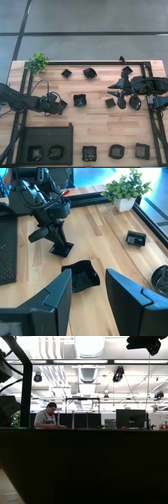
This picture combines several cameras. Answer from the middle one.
Question: Ignoring left-right and up-down, how far ahead of the fingers along the gripper's axis is the wavy plate at (80, 278) in cm?
Answer: It's 27.8 centimeters.

Question: My hand camera: how far up or down to the wavy plate at (80, 278) from my aim in cm?
Answer: 16.5 centimeters down in the wrist view.

